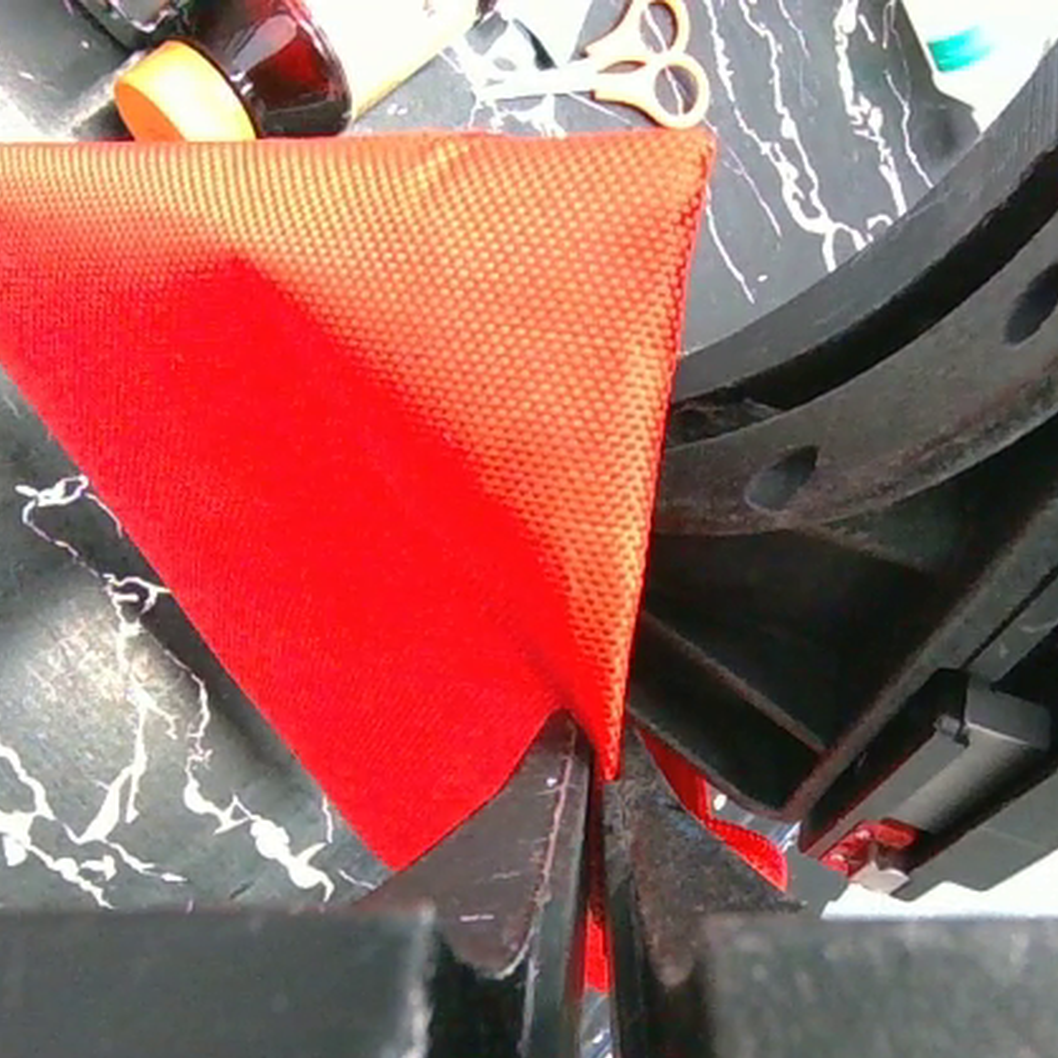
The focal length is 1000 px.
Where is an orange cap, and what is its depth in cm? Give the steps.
Location: (173, 94)
Edges: (115, 91), (234, 91)
Size in the image = 234 - 115 = 119 px
Physical size ≈ 2.6 cm
Distance = focal length × physical size / size in the image = 1000 × 2.6 / 119 = 21.8 cm
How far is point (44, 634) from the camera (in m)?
0.246
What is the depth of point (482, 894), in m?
0.082
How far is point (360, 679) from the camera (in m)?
0.153
